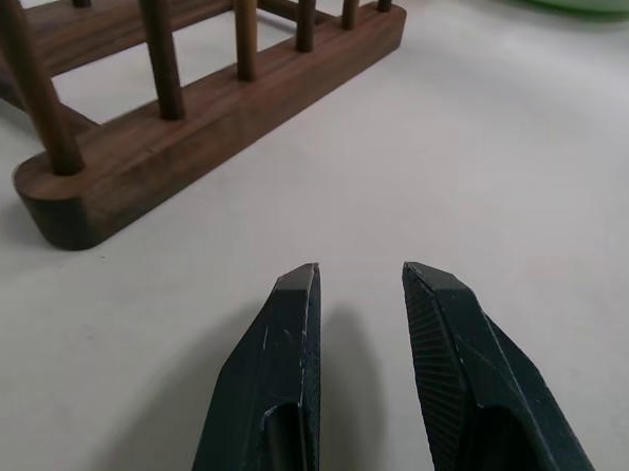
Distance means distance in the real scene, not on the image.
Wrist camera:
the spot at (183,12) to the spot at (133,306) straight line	19.4 cm
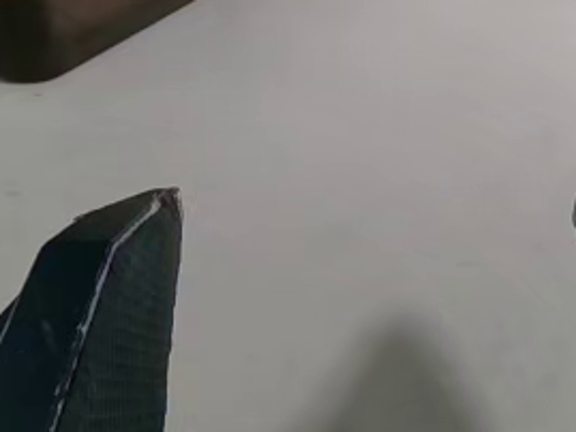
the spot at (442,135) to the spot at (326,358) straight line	5.9 cm
